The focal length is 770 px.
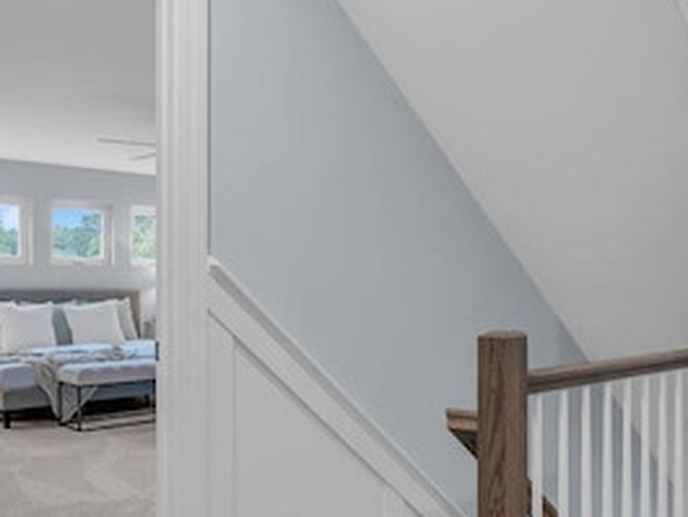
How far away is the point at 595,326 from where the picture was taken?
10.7 ft

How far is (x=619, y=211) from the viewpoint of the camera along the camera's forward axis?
2712 millimetres

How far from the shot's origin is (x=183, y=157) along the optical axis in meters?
2.26

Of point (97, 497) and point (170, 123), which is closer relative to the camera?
point (170, 123)

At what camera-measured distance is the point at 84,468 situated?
4978mm

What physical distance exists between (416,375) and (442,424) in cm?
30

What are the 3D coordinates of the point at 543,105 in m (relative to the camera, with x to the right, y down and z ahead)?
(0.67, -0.51, 2.54)

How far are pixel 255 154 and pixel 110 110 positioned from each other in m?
3.84

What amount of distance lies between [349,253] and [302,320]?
31 cm

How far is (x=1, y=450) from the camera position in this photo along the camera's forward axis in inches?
218

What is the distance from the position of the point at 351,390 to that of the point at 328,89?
3.39 ft

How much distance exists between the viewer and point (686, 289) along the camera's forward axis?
2.78 meters

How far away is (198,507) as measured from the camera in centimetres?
225

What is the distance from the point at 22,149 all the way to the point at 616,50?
6.77m

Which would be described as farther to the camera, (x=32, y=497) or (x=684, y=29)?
(x=32, y=497)

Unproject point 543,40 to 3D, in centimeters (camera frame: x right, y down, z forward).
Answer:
(62, -67, 235)

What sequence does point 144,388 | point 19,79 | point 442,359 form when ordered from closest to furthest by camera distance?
1. point 442,359
2. point 19,79
3. point 144,388

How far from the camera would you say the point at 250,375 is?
2.39 meters

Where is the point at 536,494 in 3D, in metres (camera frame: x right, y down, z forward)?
(0.42, 0.51, 1.61)

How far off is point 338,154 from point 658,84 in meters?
1.05

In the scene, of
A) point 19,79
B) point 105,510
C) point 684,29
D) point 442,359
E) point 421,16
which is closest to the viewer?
point 684,29

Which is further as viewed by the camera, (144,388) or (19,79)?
(144,388)

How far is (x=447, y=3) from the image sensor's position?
8.06 feet
